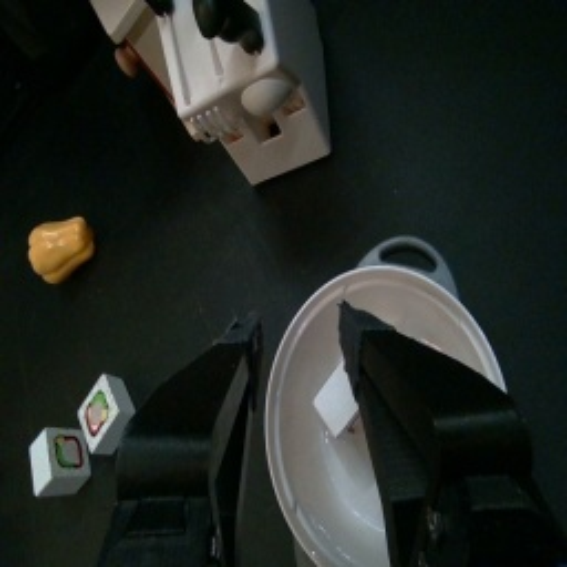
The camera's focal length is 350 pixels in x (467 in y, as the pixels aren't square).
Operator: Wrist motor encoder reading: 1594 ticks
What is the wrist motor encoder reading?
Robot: The wrist motor encoder reads 1594 ticks.
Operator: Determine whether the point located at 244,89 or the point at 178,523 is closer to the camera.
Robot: the point at 178,523
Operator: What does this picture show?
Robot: A black two-fingered gripper is over a dark surface with a white pot, a yellow toy pepper, small white blocks and a white toy appliance.
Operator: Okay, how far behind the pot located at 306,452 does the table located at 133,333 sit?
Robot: ~133 mm
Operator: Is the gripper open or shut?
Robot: The gripper is open.
